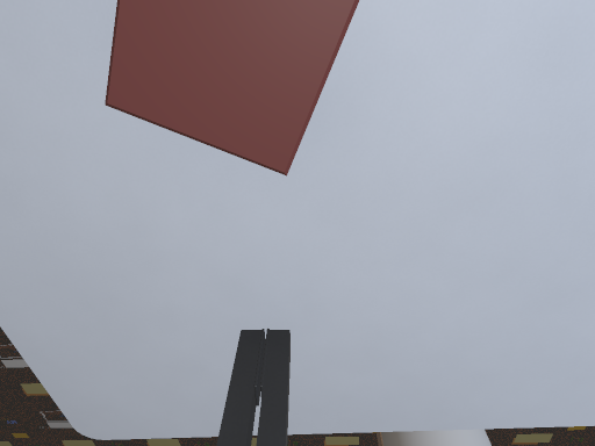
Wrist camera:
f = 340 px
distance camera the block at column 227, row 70 7.5 centimetres
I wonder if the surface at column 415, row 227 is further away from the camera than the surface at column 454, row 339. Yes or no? No
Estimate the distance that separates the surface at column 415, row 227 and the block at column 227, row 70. 8.1 centimetres
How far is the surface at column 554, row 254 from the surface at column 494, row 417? 9.9 centimetres
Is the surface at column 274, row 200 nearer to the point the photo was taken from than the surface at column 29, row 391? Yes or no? Yes
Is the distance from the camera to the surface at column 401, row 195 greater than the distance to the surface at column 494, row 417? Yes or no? No
